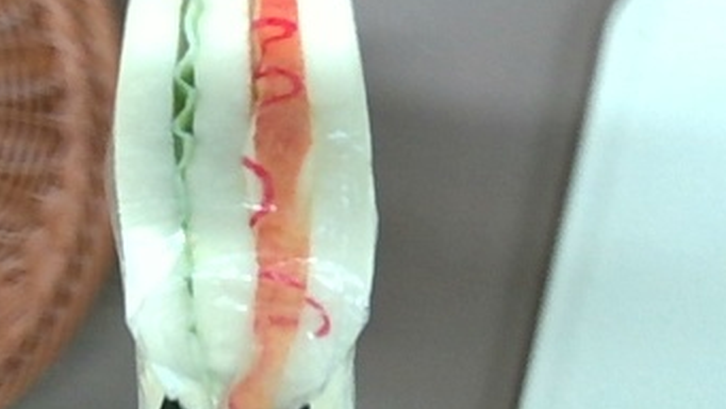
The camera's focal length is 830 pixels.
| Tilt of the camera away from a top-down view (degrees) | 17° |
